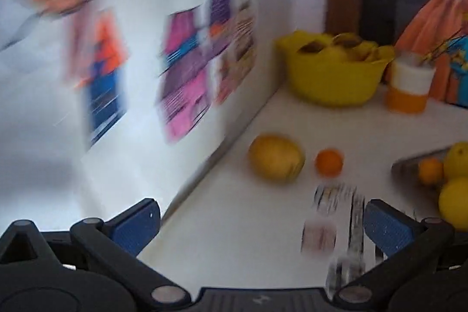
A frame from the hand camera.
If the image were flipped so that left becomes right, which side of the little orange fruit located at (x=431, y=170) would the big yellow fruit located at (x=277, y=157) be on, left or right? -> right
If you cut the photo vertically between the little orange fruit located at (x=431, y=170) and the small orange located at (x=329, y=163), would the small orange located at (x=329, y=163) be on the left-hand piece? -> yes
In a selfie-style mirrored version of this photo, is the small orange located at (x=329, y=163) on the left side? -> yes
